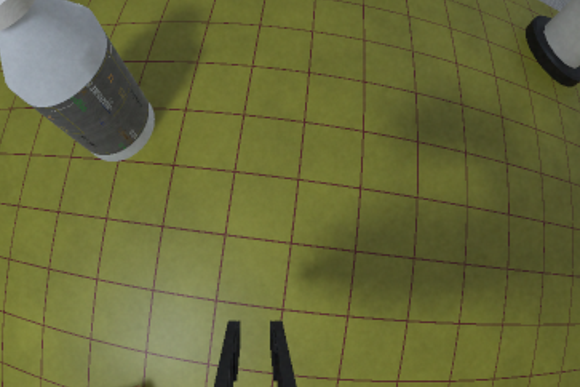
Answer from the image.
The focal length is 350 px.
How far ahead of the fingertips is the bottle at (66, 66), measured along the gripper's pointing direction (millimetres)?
5 mm

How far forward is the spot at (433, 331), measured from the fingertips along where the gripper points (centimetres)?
7.9 cm

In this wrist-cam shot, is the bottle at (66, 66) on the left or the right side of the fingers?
left

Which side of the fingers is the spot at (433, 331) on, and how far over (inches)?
right by 5.2 in

